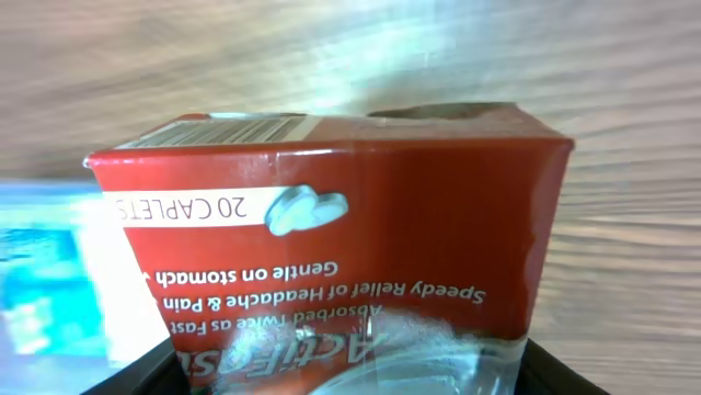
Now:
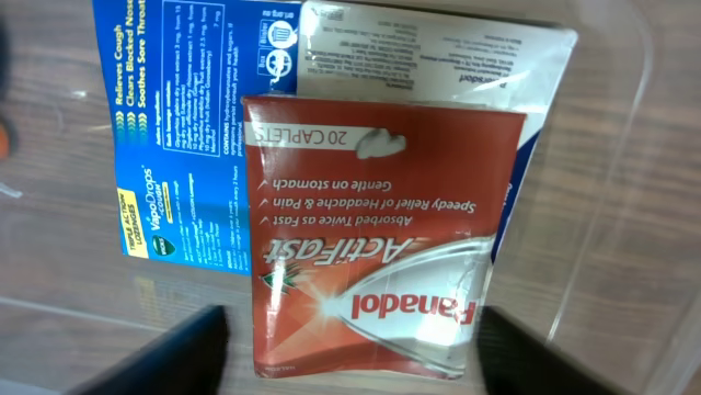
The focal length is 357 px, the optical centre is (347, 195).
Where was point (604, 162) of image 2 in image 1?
hidden
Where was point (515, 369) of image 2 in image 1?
on the gripper
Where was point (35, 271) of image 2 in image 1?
out of view
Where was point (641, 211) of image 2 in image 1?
hidden
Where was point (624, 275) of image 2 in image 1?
hidden
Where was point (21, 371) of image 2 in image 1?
out of view
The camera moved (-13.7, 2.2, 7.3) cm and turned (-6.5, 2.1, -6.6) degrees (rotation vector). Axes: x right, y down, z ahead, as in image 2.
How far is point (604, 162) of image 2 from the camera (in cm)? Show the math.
Match in image 1: hidden, so can't triangulate
Depth ~ 15.3 cm
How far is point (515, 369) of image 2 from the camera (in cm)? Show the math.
Match in image 1: it moves with the camera, so can't triangulate
Depth ~ 7.2 cm
